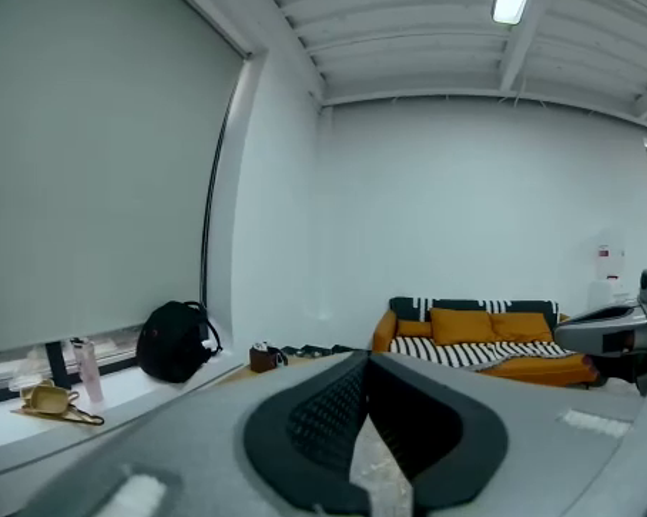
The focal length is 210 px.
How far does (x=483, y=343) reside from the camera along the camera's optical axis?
1.248m

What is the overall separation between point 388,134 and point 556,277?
216.2 centimetres

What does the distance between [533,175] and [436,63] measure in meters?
1.432

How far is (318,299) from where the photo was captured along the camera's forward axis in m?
2.214

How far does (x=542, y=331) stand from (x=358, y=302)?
161.7cm

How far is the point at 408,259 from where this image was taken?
6.115 ft

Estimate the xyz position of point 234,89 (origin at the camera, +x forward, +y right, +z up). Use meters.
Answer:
(1.355, -0.722, 1.261)

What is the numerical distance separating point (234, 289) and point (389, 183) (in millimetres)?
1611

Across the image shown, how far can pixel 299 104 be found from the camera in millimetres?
1785

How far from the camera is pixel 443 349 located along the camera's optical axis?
129.2cm

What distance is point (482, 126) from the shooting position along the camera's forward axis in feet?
5.027

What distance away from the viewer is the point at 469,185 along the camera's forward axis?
1.624 m

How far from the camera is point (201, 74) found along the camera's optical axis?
3.559 ft

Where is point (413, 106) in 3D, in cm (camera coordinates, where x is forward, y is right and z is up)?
(180.7, 88.5, 159.3)

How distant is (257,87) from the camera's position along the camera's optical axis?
1287 mm

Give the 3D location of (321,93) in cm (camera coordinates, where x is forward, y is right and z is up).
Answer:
(196.5, -8.0, 175.3)

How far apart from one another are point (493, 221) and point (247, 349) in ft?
7.355

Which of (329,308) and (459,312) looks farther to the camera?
(329,308)

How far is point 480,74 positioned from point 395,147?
1204mm

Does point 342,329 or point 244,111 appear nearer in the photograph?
point 244,111

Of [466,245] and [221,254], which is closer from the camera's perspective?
[221,254]
